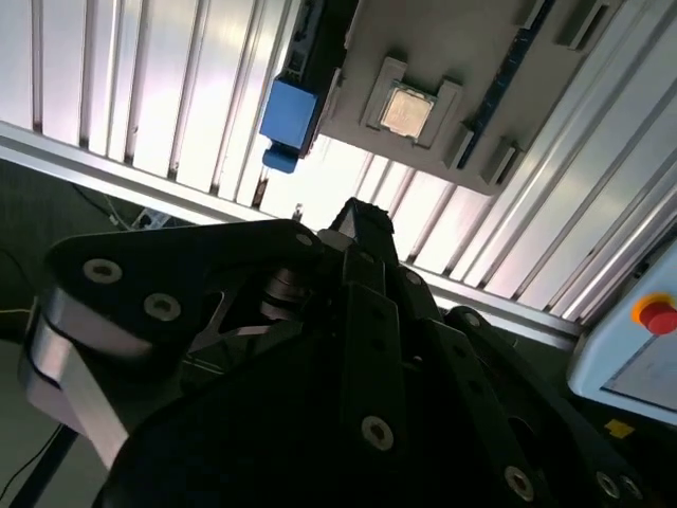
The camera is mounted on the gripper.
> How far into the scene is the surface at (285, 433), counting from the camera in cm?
Approximately 6.5 cm
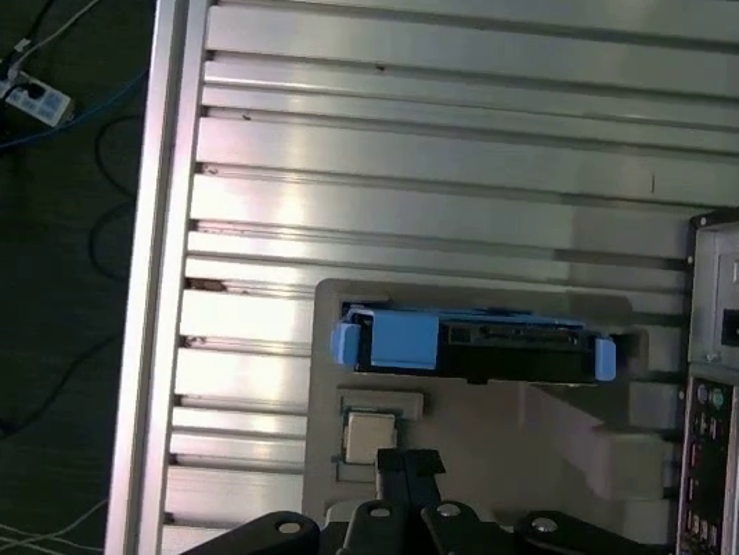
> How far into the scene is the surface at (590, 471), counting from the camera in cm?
Approximately 24.5 cm
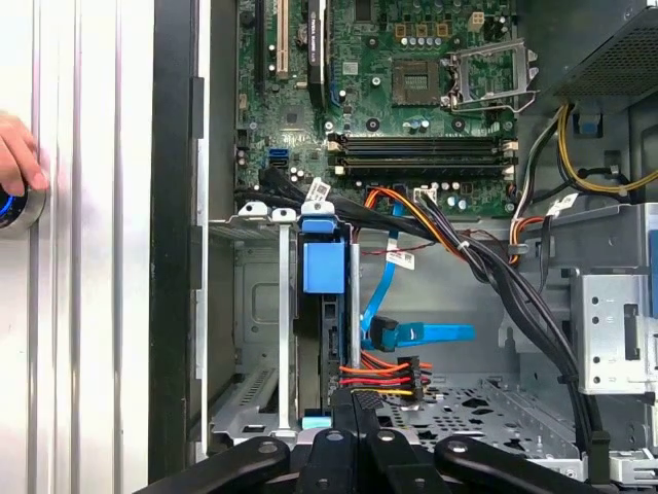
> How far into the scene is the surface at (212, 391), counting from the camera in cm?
Approximately 26.3 cm
